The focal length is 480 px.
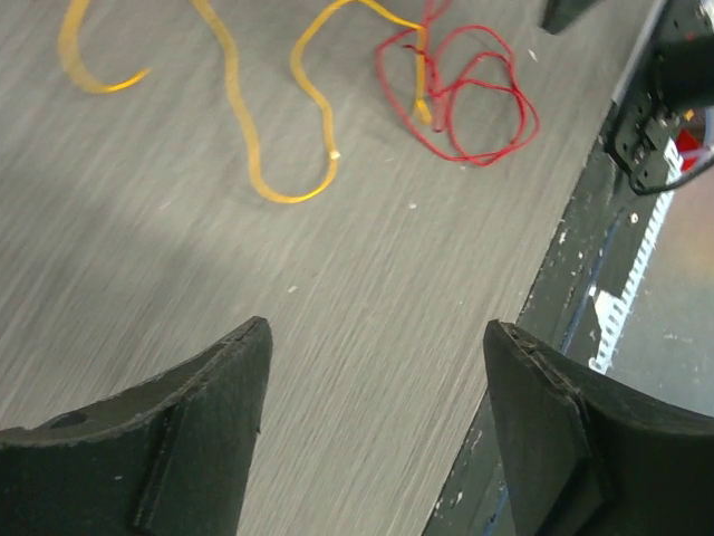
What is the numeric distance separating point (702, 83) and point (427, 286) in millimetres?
301

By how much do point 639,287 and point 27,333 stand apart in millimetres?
466

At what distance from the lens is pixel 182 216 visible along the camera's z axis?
245 mm

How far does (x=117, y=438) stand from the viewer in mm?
64

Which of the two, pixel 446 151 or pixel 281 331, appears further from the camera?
pixel 446 151

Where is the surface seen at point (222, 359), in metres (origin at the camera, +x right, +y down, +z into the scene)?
(-0.029, 0.020, 0.108)

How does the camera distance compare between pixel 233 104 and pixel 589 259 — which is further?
pixel 589 259

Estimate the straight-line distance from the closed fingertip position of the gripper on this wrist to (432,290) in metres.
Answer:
0.179

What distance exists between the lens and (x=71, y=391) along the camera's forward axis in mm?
228

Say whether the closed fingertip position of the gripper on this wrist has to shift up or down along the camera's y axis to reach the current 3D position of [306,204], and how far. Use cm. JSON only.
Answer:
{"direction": "up", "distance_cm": 5.4}

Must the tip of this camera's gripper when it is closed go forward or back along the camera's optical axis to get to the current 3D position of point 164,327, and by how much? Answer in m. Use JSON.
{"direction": "forward", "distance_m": 0.096}

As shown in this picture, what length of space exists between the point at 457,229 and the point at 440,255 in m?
0.023

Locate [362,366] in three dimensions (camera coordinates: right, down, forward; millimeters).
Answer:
(4, 61, 301)

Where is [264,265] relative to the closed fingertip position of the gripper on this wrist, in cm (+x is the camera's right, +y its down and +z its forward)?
(-5.8, -2.0, 11.8)

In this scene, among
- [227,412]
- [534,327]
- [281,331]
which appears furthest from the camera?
[534,327]

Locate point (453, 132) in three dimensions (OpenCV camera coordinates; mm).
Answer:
(66, -92, 322)

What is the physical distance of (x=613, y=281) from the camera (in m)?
0.416

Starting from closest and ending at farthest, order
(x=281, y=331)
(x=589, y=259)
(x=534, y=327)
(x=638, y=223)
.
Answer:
(x=281, y=331) < (x=534, y=327) < (x=589, y=259) < (x=638, y=223)

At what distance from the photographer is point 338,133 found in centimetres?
28.2

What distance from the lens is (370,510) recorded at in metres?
0.312

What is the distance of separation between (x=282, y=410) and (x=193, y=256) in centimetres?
10.0

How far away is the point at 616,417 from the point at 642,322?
0.446 meters

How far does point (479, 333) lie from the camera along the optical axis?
34.7cm

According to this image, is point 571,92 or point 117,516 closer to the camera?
point 117,516

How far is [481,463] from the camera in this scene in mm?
356

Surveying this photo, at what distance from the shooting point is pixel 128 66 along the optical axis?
0.753 ft

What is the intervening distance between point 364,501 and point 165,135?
24.5cm
